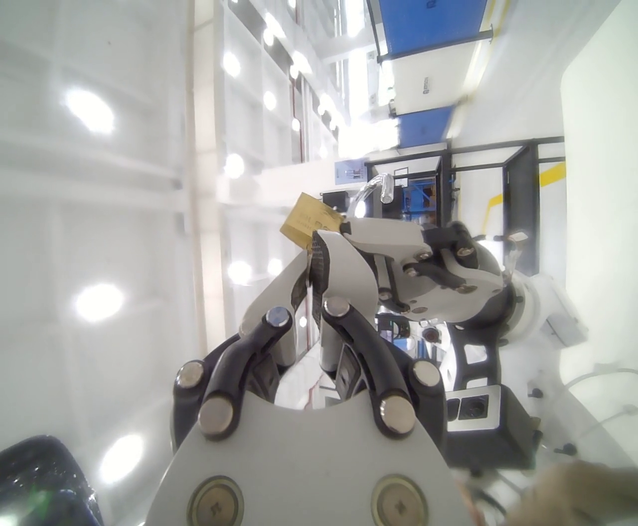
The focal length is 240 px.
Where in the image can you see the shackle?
[373, 184]

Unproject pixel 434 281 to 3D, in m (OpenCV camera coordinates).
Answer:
(0.072, 0.016, 0.141)

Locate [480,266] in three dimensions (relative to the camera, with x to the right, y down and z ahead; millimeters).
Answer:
(110, 8, 153)

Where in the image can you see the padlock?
(308, 219)

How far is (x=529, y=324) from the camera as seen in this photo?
18.0cm

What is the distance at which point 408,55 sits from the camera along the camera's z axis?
2.496 meters

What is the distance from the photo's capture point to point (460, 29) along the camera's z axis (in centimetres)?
213.8

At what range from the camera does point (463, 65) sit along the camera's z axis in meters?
2.596

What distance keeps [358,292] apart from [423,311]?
105mm

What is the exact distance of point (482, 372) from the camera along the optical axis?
183 millimetres

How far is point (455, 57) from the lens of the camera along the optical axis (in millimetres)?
2499

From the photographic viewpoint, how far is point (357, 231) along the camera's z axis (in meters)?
0.140

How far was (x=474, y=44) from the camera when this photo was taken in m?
2.306
